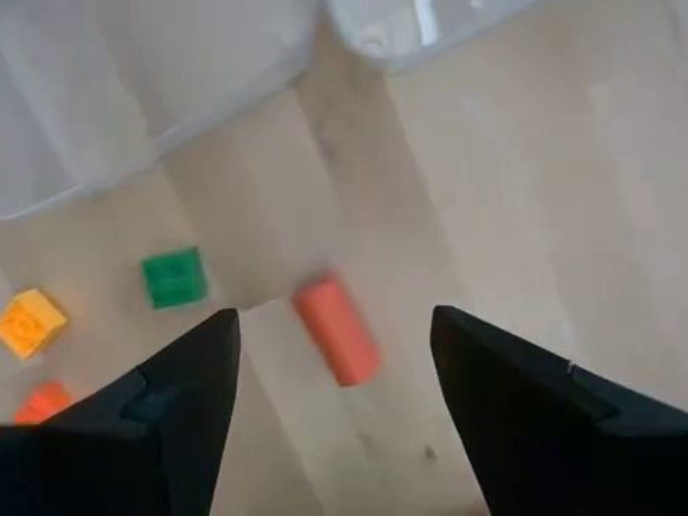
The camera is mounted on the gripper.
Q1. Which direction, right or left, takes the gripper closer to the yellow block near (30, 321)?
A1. Left.

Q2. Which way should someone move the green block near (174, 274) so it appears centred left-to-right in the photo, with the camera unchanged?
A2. Right.

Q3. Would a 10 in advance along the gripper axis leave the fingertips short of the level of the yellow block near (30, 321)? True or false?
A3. False.

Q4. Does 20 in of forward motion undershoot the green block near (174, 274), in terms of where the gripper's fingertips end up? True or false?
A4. False.

